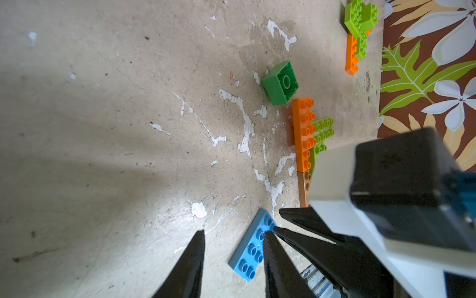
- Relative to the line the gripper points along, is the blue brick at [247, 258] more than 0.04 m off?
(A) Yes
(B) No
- A
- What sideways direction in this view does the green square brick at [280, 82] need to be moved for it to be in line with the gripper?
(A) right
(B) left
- B
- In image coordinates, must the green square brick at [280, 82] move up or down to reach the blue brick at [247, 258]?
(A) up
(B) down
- B
